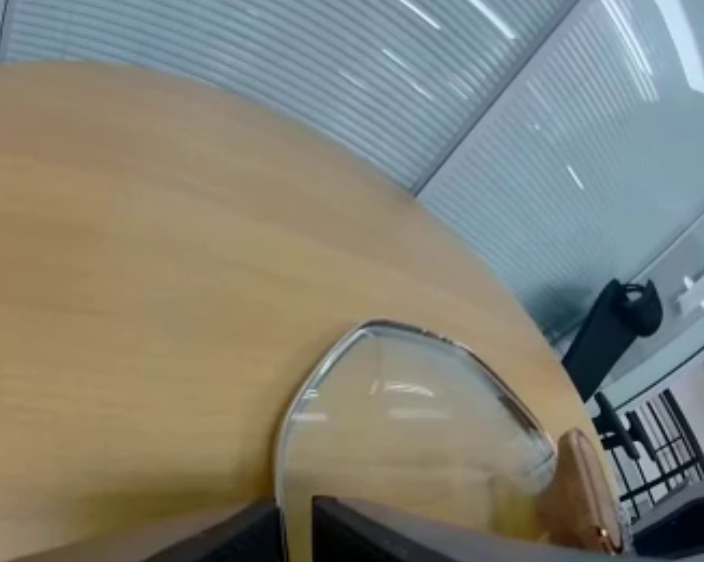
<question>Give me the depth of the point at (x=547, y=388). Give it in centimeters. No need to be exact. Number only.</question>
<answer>42</answer>
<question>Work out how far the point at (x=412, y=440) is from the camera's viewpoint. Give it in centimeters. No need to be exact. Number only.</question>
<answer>17</answer>
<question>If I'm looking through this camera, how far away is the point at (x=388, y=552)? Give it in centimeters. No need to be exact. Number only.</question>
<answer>6</answer>
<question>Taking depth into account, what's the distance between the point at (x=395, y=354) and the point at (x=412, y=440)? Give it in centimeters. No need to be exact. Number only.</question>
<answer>6</answer>
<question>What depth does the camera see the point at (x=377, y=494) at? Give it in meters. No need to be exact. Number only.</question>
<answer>0.13</answer>
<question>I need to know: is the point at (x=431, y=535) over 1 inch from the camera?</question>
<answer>yep</answer>
